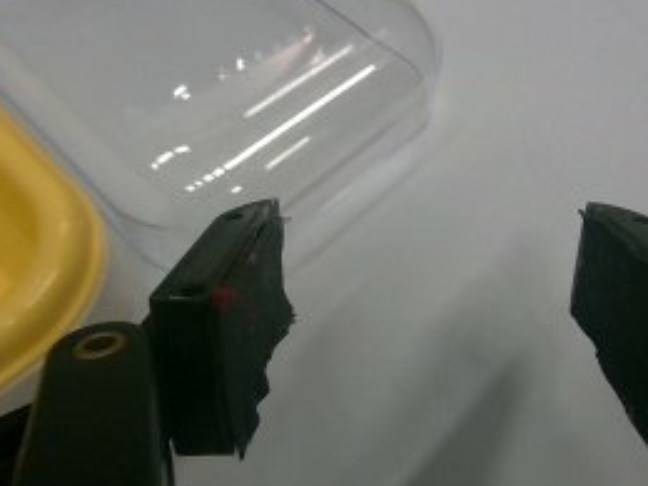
The z-distance from the camera to the lid near <190, 76> is 16.0 centimeters.
The direct distance between the surface at <41, 53> and the surface at <447, 41> works out to 12.3 centimeters.
From where the picture was taken, the surface at <447, 41> is about 16.9 centimeters away.
